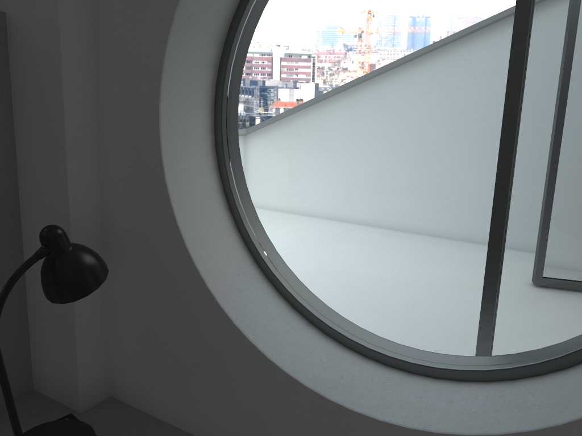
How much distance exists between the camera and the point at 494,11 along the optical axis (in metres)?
30.0

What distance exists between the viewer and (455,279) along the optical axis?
766 inches

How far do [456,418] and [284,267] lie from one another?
58.4 ft

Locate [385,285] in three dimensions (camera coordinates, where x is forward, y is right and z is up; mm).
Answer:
(19805, 3698, -3242)

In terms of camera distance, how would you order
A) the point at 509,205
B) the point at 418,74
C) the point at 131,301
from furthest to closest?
the point at 509,205, the point at 418,74, the point at 131,301

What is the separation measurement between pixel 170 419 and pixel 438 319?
60.3 feet

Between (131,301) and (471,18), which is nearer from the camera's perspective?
(131,301)

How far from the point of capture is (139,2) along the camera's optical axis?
4.97ft

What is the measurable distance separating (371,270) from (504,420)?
1933 cm

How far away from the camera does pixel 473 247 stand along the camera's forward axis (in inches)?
794

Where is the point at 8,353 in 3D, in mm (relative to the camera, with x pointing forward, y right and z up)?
(1807, -1014, -540)

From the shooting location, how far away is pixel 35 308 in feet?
5.99

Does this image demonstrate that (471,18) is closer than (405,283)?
No

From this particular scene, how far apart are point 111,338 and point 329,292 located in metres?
18.4

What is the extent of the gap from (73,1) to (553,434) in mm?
1732

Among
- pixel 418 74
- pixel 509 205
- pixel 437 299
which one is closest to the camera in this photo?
pixel 437 299

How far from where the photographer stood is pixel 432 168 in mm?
20914

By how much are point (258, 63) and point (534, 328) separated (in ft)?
80.7

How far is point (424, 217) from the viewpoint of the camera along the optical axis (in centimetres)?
2100

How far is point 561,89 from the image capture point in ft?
108

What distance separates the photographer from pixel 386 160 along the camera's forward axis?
2139 cm

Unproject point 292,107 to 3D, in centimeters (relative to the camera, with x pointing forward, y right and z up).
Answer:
(3220, 9, 614)

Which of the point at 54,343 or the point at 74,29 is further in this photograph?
the point at 54,343
